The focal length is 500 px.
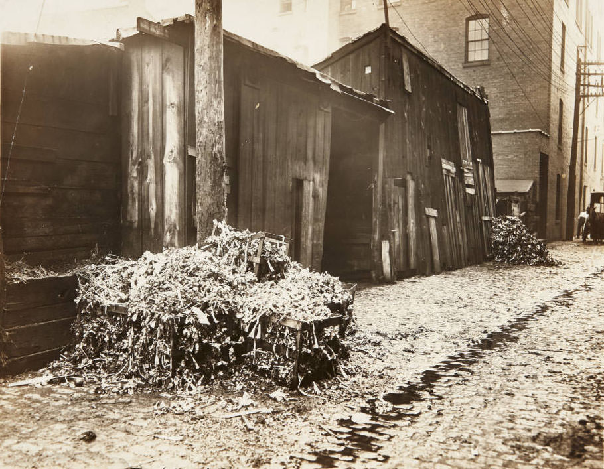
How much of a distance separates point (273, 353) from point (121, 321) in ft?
4.46

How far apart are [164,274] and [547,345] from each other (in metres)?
4.10

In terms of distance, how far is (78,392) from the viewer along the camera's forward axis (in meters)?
3.90

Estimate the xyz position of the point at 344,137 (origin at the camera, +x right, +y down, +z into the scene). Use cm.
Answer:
(89, -203, 1048)

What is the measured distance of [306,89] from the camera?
7898 millimetres

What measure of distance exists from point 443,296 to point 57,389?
6.54 meters

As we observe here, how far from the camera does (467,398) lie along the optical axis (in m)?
3.84

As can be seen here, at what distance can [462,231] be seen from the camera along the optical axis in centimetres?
1384

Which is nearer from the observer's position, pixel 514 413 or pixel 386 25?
pixel 514 413

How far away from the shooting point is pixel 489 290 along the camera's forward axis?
957cm

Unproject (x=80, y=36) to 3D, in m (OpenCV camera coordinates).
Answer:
(-2.72, -2.44, 6.16)

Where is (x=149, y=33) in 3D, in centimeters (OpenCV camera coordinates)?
(-164, -216, 539)

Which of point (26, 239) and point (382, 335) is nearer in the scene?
point (26, 239)

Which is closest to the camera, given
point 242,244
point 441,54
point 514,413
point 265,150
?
point 514,413

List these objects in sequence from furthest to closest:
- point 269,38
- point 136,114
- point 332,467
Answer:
point 269,38, point 136,114, point 332,467

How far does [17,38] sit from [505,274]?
10966 millimetres

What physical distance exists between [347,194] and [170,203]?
17.7 ft

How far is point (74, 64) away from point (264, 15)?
29.2 metres

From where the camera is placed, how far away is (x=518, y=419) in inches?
134

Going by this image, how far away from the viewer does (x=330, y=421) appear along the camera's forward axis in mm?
3373

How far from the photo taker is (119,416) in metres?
3.44

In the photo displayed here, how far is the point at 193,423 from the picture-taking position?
130 inches

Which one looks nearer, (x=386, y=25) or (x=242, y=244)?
(x=242, y=244)
